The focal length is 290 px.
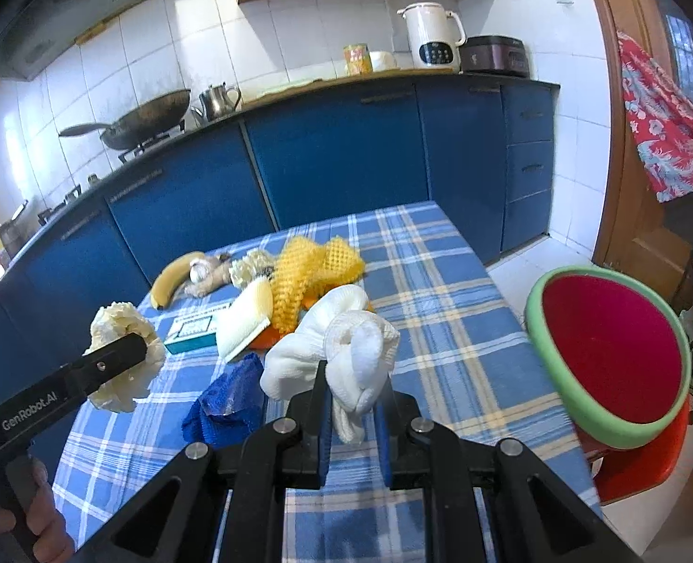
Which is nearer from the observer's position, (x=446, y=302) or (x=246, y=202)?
(x=446, y=302)

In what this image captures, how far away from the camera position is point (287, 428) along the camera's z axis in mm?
74

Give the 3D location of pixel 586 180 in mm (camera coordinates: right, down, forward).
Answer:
(1055, -468, 896)

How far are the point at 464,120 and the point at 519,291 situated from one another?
67.9 cm

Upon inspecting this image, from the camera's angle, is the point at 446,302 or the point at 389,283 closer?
the point at 446,302

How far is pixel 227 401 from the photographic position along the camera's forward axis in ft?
0.64

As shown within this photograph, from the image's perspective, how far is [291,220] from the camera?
0.73 m

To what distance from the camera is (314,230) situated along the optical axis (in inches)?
19.14

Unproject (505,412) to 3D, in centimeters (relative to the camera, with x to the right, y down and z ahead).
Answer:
(11.6, 9.5, 17.3)

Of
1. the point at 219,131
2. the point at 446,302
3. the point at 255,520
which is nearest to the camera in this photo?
the point at 255,520

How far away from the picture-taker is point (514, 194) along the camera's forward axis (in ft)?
3.30

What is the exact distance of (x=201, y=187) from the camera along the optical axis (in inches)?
23.59

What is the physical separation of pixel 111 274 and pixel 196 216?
0.961ft

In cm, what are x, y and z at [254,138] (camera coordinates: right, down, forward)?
(-21.4, -33.5, 59.5)

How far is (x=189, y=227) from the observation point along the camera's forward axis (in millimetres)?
631

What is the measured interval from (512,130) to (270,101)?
2.802 ft

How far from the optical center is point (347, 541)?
126 mm

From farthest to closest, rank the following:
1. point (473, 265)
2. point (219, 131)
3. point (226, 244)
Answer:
point (226, 244) → point (219, 131) → point (473, 265)

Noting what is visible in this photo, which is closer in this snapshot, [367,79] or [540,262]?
[367,79]

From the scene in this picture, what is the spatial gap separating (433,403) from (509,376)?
67 mm

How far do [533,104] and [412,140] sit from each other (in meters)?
0.65

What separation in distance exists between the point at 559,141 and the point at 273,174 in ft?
4.04

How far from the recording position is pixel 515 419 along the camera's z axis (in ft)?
0.54
